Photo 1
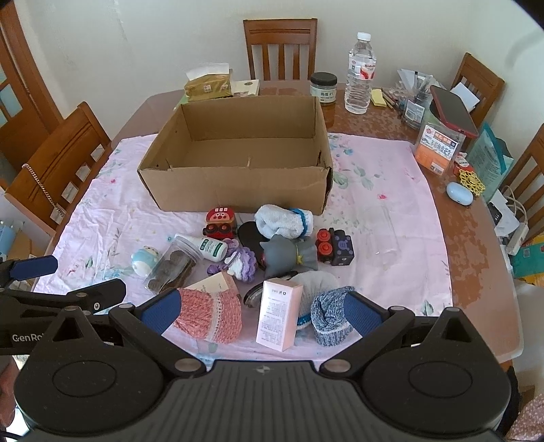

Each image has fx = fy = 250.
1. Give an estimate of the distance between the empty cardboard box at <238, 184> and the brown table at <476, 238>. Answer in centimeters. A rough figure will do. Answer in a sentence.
From the empty cardboard box at <238, 184> to the brown table at <476, 238> it is 44 cm.
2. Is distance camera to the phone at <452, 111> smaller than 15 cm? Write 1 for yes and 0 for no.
0
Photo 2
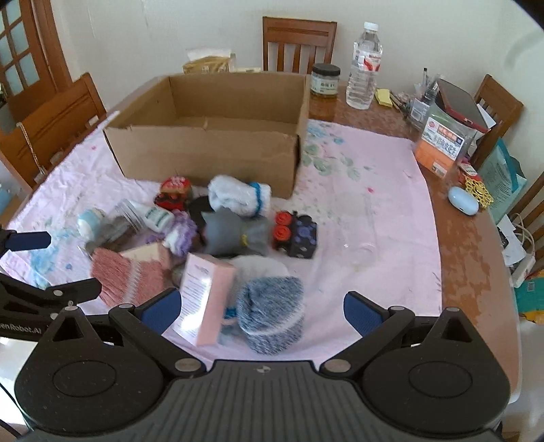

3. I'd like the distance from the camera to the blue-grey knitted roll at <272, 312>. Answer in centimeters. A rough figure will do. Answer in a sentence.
The camera sees the blue-grey knitted roll at <272, 312> at a depth of 19 cm.
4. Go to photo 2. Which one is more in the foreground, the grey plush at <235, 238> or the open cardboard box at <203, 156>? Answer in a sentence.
Between the open cardboard box at <203, 156> and the grey plush at <235, 238>, the nearer to the camera turns out to be the grey plush.
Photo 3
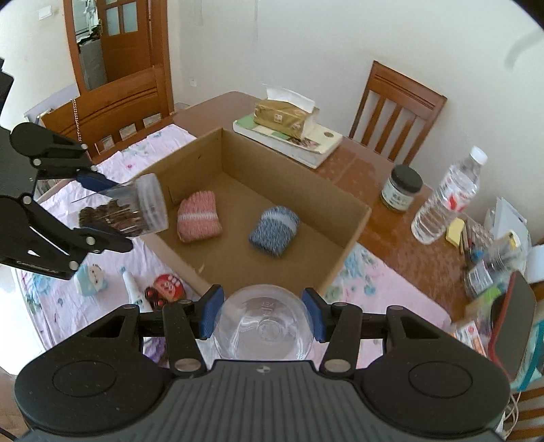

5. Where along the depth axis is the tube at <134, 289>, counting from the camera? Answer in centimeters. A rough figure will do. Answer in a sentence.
From the viewpoint of this photo, the tube at <134, 289> is 32 cm away.
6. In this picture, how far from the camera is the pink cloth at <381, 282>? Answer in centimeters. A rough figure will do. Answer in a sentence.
From the lens, the pink cloth at <381, 282> is about 38 cm away.
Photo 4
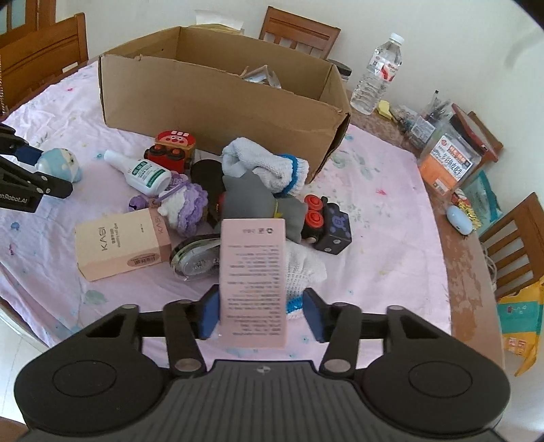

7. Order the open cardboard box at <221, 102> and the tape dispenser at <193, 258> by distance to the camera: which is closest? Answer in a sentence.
Between the tape dispenser at <193, 258> and the open cardboard box at <221, 102>, the nearer to the camera turns out to be the tape dispenser.
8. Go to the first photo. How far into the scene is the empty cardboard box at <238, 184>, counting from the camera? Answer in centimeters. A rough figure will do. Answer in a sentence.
The z-distance from the camera to the empty cardboard box at <238, 184> is 35 cm.
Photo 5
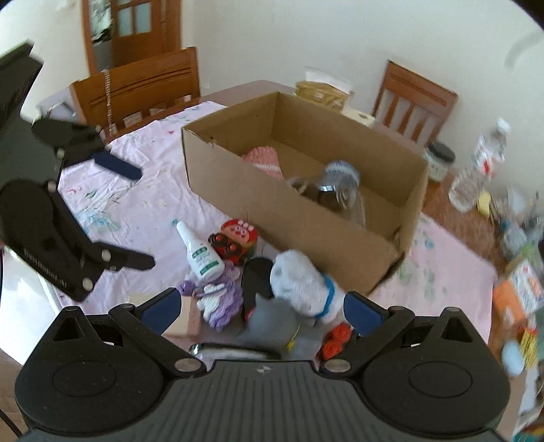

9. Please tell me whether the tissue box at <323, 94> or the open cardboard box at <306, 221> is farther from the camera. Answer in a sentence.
From the camera's viewpoint, the farther of the tissue box at <323, 94> and the open cardboard box at <306, 221> is the tissue box.
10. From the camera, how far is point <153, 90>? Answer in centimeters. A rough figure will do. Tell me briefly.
The camera is separated from point <153, 90> by 59 cm.
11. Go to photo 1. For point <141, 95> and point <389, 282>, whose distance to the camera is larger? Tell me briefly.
For point <141, 95> versus point <389, 282>, the deeper object is point <141, 95>.
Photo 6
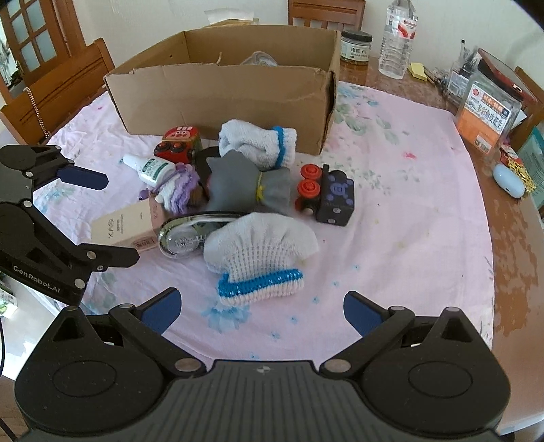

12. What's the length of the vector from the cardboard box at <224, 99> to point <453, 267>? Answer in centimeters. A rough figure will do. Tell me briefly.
Straight-line distance, the cardboard box at <224, 99> to point <453, 267>: 28 cm.
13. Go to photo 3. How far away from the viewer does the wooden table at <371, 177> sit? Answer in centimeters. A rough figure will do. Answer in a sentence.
The wooden table at <371, 177> lies at roughly 54 cm from the camera.
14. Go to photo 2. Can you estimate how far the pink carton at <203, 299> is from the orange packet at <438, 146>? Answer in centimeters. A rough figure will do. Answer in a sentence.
The actual distance between the orange packet at <438, 146> and the pink carton at <203, 299> is close to 42 cm.
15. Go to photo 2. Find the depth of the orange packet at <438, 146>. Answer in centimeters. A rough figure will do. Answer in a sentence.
The distance between the lens and the orange packet at <438, 146> is 34 cm.
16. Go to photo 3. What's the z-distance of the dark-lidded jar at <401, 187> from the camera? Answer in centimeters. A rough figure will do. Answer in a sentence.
Looking through the camera, the dark-lidded jar at <401, 187> is about 43 cm away.
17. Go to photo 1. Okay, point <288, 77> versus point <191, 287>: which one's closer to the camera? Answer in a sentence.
Between point <288, 77> and point <191, 287>, the one more in the foreground is point <191, 287>.
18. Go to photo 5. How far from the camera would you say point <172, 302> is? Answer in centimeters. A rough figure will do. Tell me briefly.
Point <172, 302> is at a depth of 11 cm.
